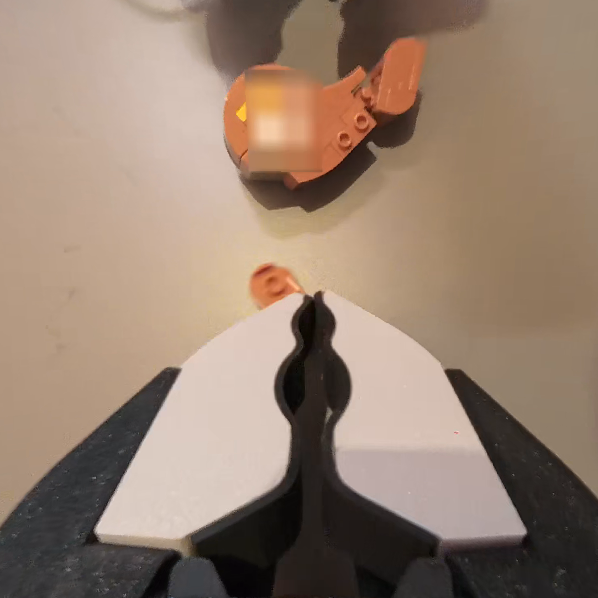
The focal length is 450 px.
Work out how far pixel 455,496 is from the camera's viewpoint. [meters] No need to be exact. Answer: I'd estimate 0.07 meters.
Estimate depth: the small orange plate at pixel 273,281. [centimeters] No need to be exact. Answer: Depth: 15 centimeters.
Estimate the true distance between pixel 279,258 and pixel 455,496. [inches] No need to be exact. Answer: 4 inches or so.
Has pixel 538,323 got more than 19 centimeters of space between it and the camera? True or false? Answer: False.
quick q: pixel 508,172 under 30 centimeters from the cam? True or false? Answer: True.
